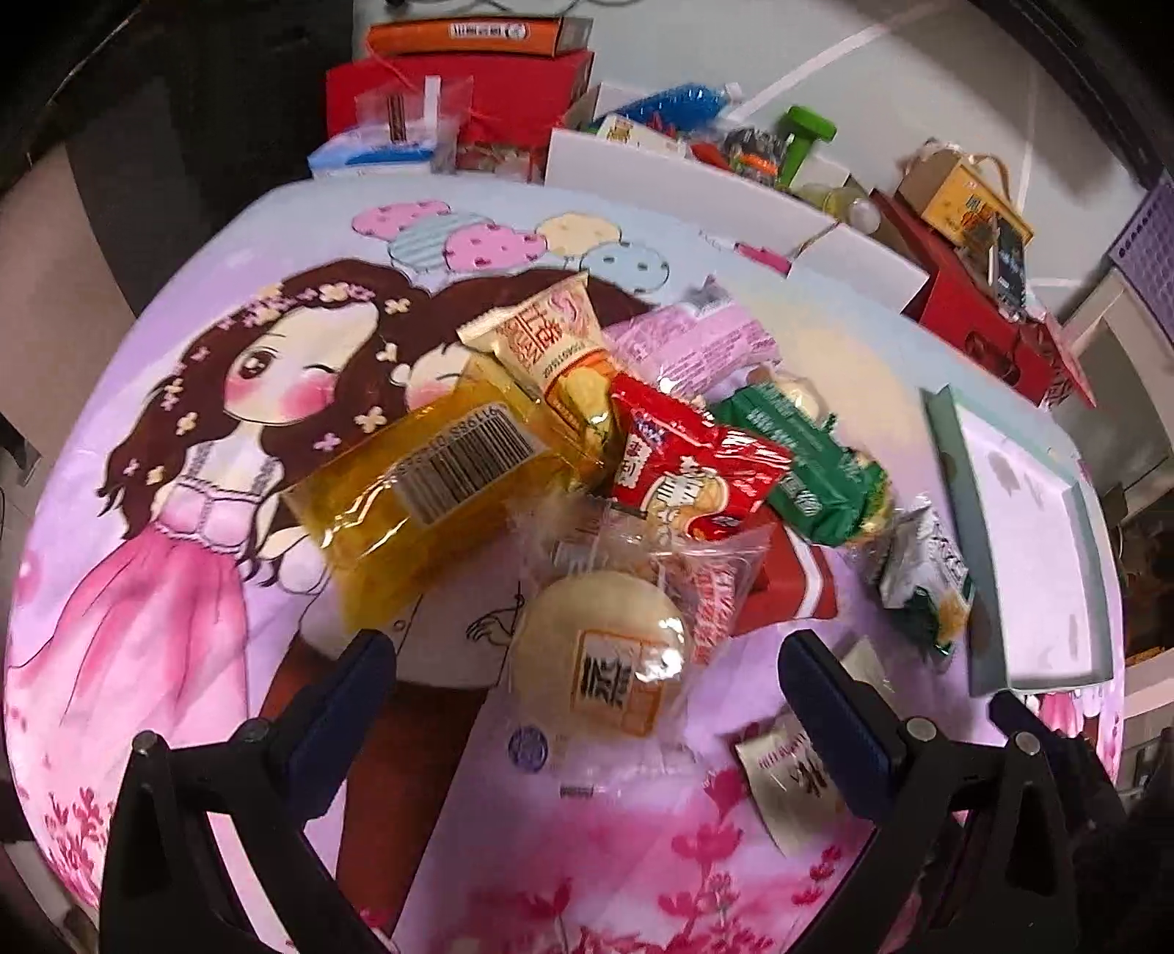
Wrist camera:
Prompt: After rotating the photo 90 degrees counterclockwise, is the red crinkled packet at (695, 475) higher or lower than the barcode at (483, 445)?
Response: Higher

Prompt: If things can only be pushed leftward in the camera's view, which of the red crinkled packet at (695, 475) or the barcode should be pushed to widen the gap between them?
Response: The barcode

